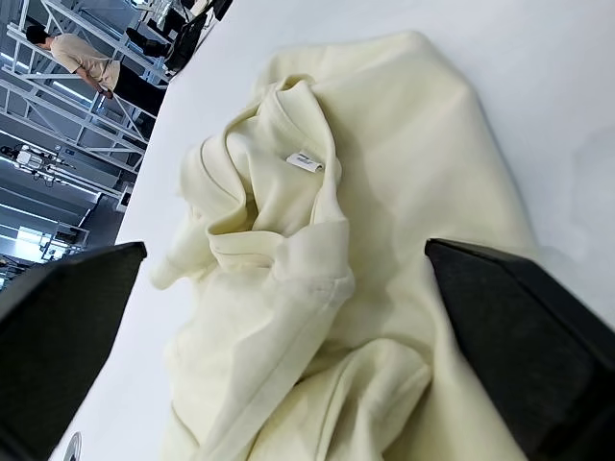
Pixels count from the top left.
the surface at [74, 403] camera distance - 3 in
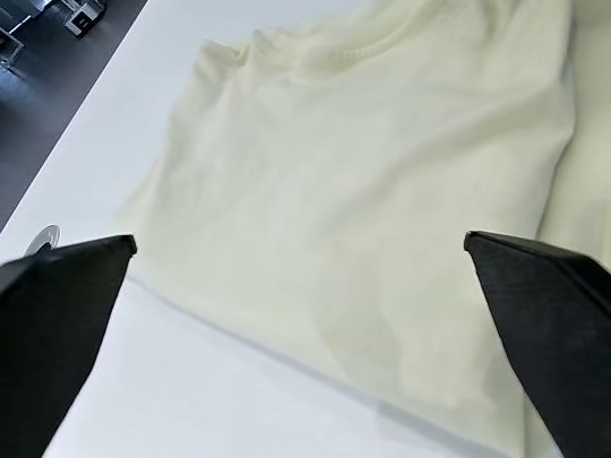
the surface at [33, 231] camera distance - 16 in
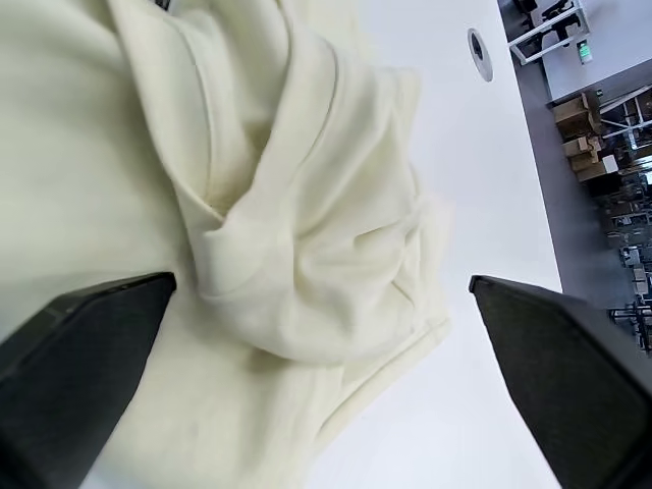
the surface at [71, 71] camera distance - 4 in
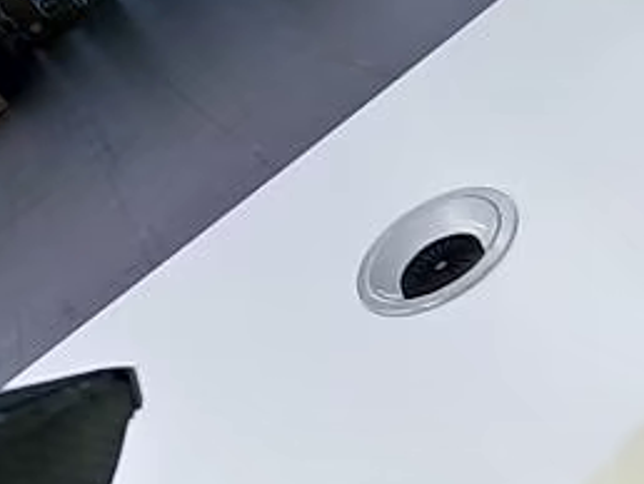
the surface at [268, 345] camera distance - 11 in
